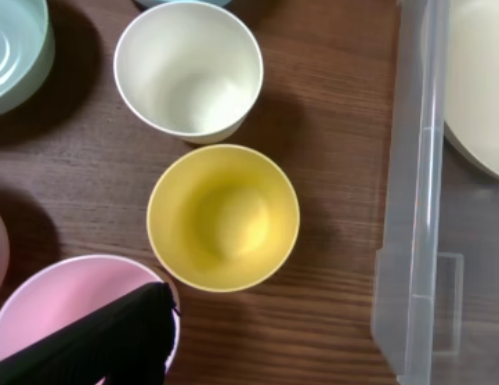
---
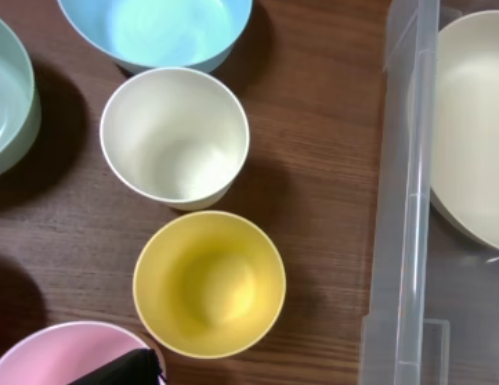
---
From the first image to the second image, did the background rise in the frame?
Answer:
no
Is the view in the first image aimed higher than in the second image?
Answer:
no
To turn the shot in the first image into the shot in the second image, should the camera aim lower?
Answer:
no
